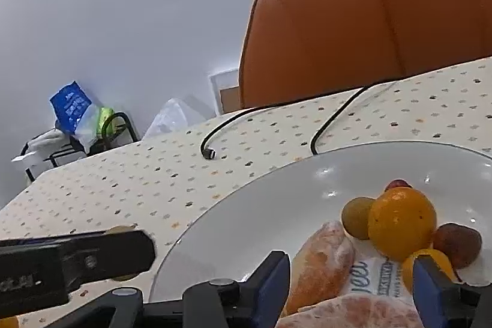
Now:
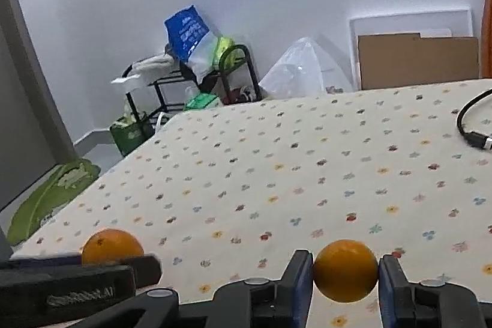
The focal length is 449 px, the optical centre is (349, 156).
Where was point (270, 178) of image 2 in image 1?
[85, 200]
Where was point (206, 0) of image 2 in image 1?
[87, 76]
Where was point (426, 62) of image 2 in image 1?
hidden
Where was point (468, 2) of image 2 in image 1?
hidden
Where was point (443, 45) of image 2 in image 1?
hidden
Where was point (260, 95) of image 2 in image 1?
hidden
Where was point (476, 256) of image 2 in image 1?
[173, 220]
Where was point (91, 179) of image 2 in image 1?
hidden
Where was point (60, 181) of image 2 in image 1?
out of view
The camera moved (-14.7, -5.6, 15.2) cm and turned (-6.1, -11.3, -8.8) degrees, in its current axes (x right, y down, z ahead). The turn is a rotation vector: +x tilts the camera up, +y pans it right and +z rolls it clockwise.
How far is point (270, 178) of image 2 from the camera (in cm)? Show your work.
Same point in image 1: (85, 200)
Lens distortion: too large to triangulate
Estimated depth ~ 34.6 cm
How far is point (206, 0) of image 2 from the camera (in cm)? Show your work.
Same point in image 1: (87, 76)
Lens distortion: too large to triangulate
Estimated depth ~ 179.0 cm
